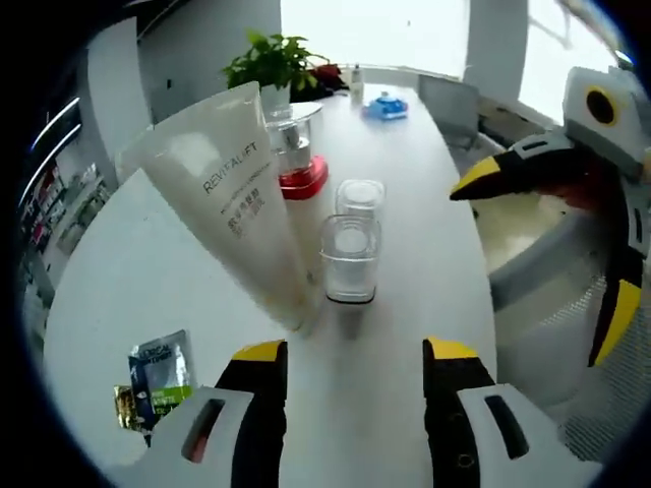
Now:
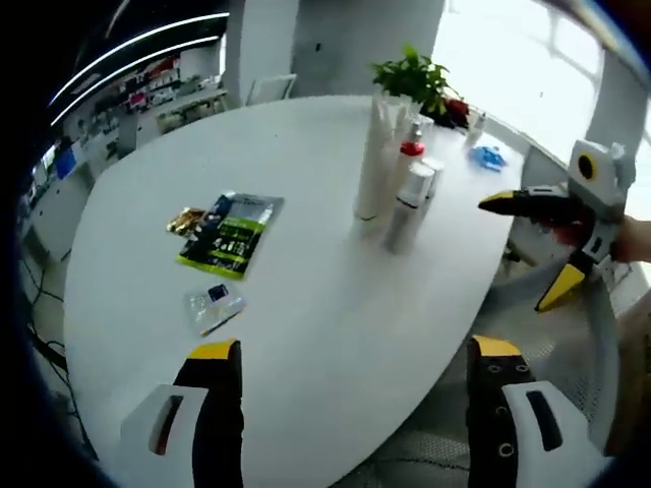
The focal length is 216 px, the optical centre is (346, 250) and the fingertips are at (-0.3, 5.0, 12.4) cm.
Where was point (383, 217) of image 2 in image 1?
[314, 289]
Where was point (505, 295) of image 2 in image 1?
[508, 290]
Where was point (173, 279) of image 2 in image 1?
out of view
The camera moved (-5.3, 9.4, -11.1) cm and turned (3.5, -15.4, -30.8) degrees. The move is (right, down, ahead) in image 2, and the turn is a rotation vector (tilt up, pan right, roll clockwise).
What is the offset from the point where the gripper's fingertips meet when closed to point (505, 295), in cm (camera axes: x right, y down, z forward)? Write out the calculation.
In image 1: (508, 290)
Lens distortion: too large to triangulate
Depth by eye ≈ 24.1 cm
Right of the camera ≈ 22.4 cm
Down from the camera ≈ 6.3 cm
From the fingertips = (right, down, depth) − fingertips = (22.4, 6.3, 24.1) − (-0.3, 5.0, 12.4) = (22.7, 1.3, 11.7) cm
Between the fingers? no
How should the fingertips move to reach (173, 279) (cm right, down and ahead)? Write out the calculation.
In image 1: out of view, so can't triangulate
Depth by eye ≈ 21.3 cm
Right of the camera ≈ -22.7 cm
Down from the camera ≈ 3.7 cm
From the fingertips = (right, down, depth) − fingertips = (-22.7, 3.7, 21.3) − (-0.3, 5.0, 12.4) = (-22.4, -1.3, 8.9) cm
Between the fingers? no
